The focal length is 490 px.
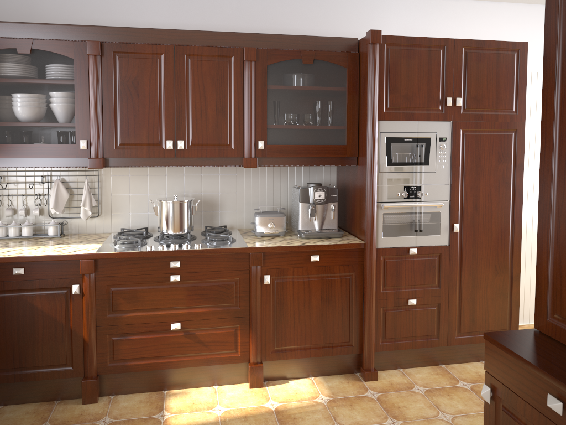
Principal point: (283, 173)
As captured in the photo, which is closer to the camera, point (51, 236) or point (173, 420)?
point (173, 420)

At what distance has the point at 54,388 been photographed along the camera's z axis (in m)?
2.64

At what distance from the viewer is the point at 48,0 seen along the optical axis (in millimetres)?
3027

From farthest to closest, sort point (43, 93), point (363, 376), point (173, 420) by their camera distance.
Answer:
point (363, 376) > point (43, 93) > point (173, 420)

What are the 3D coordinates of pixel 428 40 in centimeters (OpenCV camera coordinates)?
(87, -79, 291)

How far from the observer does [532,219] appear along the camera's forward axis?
378 centimetres

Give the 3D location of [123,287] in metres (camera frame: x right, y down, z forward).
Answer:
(-0.87, 0.62, 2.66)

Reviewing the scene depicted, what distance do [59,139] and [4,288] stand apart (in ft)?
2.70

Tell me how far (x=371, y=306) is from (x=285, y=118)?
122cm

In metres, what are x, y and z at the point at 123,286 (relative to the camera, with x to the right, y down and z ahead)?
(-0.87, 0.62, 2.66)

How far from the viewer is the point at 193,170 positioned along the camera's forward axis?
10.7 feet

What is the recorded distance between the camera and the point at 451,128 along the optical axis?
2.98 metres

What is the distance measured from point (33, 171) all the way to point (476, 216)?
277 cm

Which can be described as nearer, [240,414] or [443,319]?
[240,414]

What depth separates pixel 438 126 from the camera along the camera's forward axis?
9.73 feet

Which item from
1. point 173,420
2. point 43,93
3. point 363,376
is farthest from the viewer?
point 363,376

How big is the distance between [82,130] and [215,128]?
2.38 feet

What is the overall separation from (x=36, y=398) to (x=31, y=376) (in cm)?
14

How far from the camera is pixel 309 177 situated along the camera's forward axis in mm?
3415

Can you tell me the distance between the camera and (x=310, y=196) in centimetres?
305

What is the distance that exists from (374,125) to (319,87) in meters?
0.41

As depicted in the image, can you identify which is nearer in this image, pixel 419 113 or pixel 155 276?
pixel 155 276

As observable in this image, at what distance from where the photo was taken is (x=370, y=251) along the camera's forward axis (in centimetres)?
284
